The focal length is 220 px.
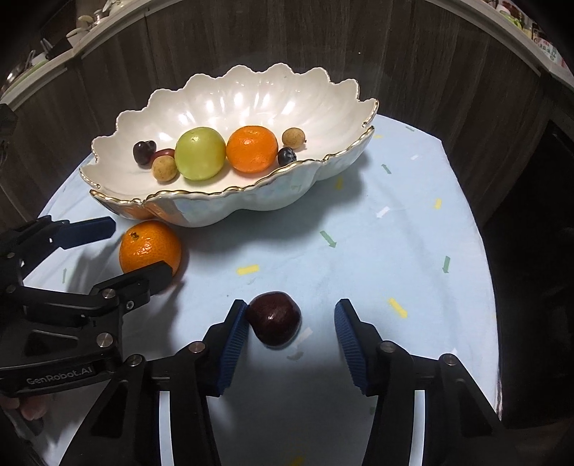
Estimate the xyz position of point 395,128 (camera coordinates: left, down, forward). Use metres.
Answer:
(-0.146, -0.165, 0.249)

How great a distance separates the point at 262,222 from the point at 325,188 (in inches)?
2.45

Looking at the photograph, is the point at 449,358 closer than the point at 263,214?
Yes

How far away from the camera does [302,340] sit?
117mm

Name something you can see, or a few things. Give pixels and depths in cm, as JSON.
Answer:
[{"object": "dark plum", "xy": [274, 320], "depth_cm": 10.6}, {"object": "bowl", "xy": [251, 204], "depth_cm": 12.2}]

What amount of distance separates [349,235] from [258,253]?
0.065 meters

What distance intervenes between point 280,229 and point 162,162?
132 mm

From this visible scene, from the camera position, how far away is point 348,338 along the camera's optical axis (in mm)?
92

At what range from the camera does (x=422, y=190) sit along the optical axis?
0.590 feet

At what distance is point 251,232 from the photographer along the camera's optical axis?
0.519 ft

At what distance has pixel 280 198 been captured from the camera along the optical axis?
11.9 centimetres

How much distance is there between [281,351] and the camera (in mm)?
113

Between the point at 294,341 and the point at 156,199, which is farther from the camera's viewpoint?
the point at 294,341

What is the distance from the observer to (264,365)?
0.109m

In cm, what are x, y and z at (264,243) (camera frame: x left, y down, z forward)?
(1.7, -0.2, 15.3)

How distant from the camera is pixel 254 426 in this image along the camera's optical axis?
8.9cm

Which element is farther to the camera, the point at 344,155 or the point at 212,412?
the point at 344,155

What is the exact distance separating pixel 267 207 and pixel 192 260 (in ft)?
0.219
